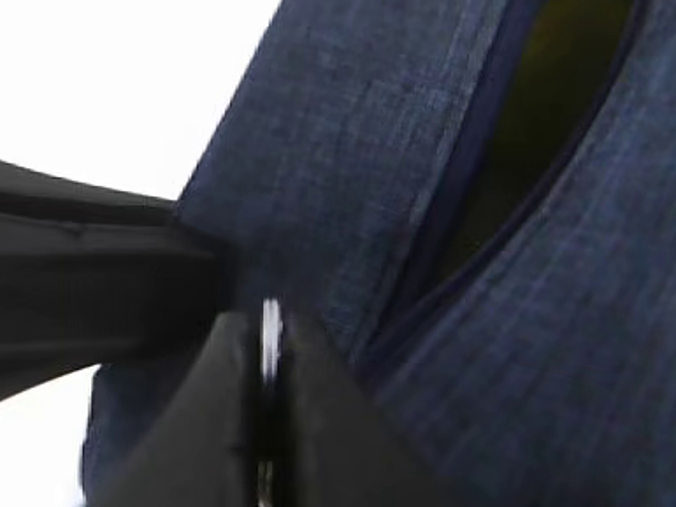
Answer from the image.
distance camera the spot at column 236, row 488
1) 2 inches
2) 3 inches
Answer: 2) 3 inches
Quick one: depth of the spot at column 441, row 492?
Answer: 3 inches.
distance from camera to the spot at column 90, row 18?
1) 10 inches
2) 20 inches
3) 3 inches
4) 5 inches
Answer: 2) 20 inches
